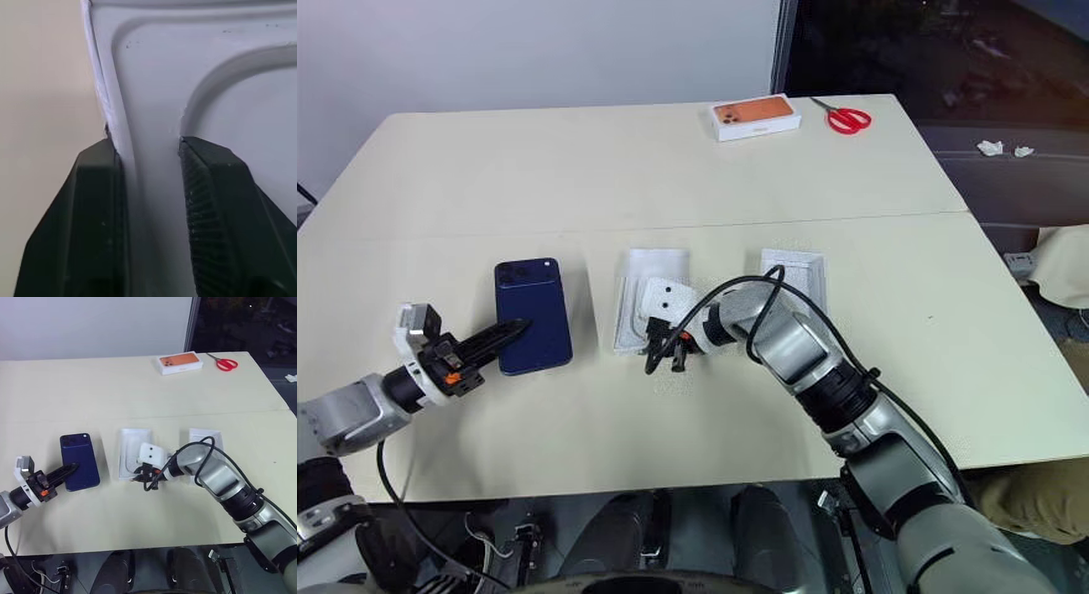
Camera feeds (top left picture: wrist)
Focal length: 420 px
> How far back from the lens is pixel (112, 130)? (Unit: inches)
3.7 in
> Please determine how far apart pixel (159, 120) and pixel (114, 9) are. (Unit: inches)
1.3 in
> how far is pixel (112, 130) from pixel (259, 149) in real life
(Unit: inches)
1.6 in
